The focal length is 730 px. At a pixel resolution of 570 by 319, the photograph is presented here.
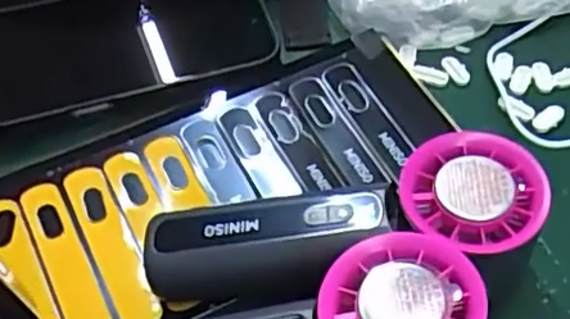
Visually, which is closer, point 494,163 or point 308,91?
point 494,163

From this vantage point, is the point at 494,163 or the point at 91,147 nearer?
the point at 494,163

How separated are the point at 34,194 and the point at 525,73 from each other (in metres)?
0.252

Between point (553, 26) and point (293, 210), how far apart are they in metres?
0.211

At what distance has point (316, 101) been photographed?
1.226 ft

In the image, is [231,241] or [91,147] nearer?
[231,241]

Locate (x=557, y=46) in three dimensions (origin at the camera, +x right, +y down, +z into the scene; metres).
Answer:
(0.150, -0.062, 0.396)

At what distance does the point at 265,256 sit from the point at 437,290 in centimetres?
7.3

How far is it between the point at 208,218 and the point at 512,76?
0.186 m

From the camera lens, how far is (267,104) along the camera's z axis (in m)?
0.372

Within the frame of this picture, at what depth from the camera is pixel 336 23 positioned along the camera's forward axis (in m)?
0.407

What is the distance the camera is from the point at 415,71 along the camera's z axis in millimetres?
391

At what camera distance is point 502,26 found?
400 mm

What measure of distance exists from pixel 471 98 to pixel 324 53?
82 millimetres

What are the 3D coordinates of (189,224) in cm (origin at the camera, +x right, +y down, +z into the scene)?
(-3.7, 2.6, 29.6)

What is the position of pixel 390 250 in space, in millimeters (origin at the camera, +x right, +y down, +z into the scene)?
(39, 33, 262)

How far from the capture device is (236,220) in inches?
11.49

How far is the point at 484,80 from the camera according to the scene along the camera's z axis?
0.388 metres

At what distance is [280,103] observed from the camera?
37.2 cm

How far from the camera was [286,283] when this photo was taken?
28.9cm

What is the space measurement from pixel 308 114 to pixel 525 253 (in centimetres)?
12.9
